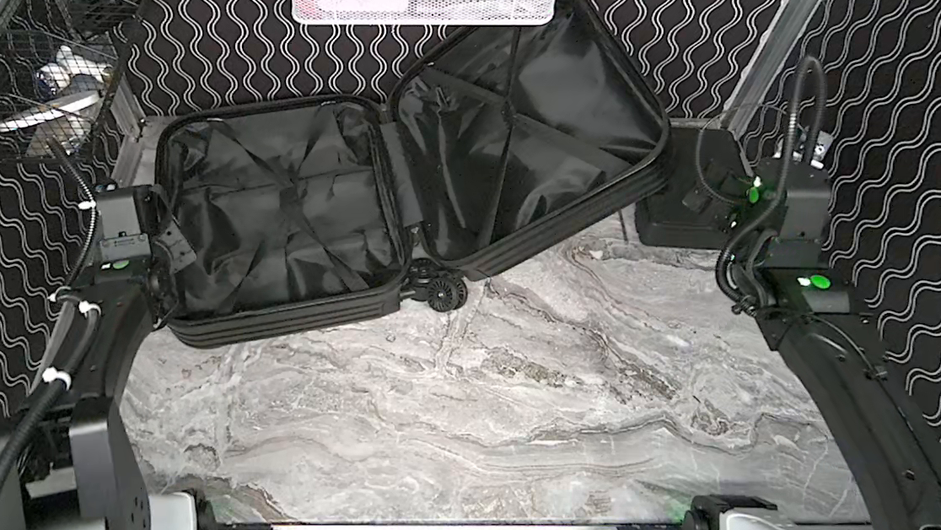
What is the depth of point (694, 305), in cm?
98.2
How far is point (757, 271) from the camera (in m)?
0.58
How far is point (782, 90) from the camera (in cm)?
112.8
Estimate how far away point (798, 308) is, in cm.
53.2
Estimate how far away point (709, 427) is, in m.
0.86
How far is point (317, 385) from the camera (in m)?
0.90
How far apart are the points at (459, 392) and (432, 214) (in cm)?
25.7
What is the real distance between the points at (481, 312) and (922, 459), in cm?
58.4
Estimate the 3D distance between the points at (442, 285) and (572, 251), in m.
0.26
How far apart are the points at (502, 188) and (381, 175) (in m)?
0.23
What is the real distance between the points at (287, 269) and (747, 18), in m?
0.89
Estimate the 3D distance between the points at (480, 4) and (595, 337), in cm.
52.1
